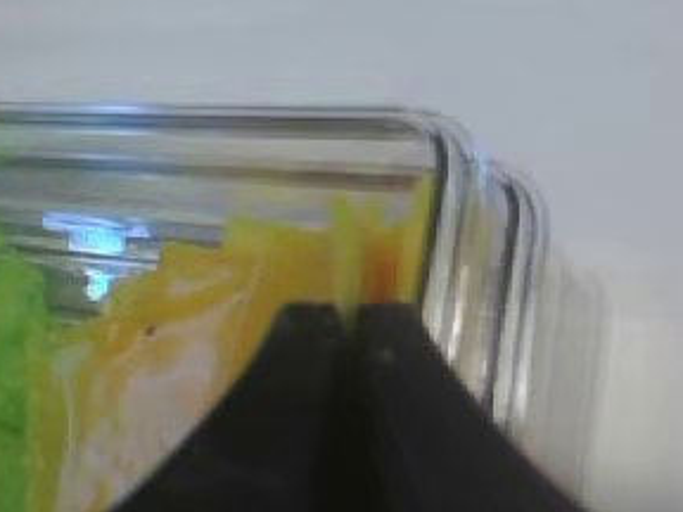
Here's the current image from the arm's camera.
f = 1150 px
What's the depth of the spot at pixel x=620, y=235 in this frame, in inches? 8.0 in
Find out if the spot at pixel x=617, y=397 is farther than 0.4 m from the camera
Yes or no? No
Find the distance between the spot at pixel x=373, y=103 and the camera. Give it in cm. 23.5 cm
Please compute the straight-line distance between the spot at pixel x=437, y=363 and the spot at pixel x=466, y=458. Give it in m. 0.018 m
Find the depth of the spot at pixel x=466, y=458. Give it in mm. 86 mm
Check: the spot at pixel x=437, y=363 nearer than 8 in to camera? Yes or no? Yes
